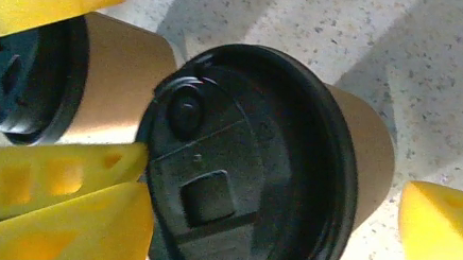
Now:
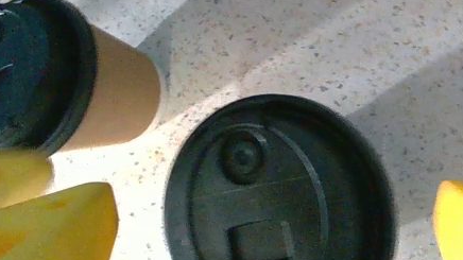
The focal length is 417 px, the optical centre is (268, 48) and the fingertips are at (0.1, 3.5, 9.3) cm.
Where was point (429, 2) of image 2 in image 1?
out of view
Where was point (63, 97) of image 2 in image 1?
[61, 79]
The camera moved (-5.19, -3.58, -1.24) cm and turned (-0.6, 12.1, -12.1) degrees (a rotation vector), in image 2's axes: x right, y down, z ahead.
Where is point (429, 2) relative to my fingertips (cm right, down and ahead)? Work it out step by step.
In image 1: out of view, so can't triangulate
Estimated depth ≈ 23.6 cm
Right of the camera = (x − centre x) × depth / focal length = (429 − 268) × 23.6 / 417 = 9.1 cm
Down from the camera = (y − centre y) × depth / focal length = (2 − 48) × 23.6 / 417 = -2.6 cm
Offset = (right, down, depth) − fingertips = (9.1, -2.6, 23.6) − (0.1, 3.5, 9.3) = (9.0, -6.1, 14.3) cm
Between the fingers? no
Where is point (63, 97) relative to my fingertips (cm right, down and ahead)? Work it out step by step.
In image 1: (61, 79)
Lens distortion: small
With the camera's turn undone = (61, 79) rotated by (0.6, -12.1, 12.1) degrees = (-65, 18)
Shift in x = -65 − 63 = -128 px
Pixels from centre = -65 − 268 = -333 px
Depth = (focal length × move right − pixels from centre × move ahead) / shift = (417 × (-5.19) − (-333) × (-1.24)) / (-128) = (-2164.23 − 412.92) / (-128) = -2577.15 / (-128) = 20.1 cm
Right of the camera = (x − centre x) × depth / focal length = (63 − 268) × 20.1 / 417 = -9.9 cm
Down from the camera = (y − centre y) × depth / focal length = (97 − 48) × 20.1 / 417 = 2.4 cm
Offset = (right, down, depth) − fingertips = (-9.9, 2.4, 20.1) − (0.1, 3.5, 9.3) = (-10.0, -1.1, 10.8) cm
Between the fingers? no
